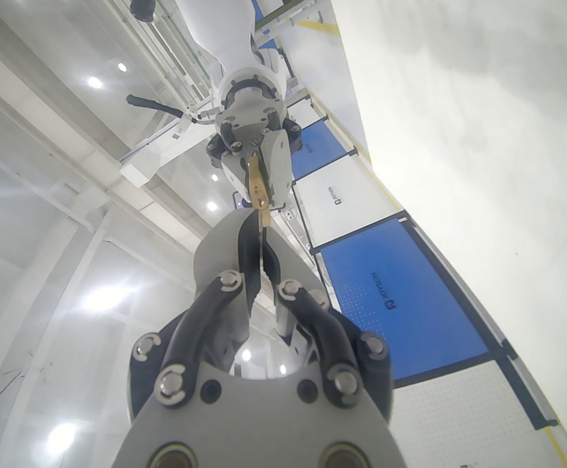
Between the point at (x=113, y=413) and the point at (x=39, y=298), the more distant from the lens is the point at (x=113, y=413).
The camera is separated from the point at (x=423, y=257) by 2.25 m.
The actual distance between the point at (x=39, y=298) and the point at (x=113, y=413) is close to 1.62 m.
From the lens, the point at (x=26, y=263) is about 1.97 m away.
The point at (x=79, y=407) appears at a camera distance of 2.16 m.
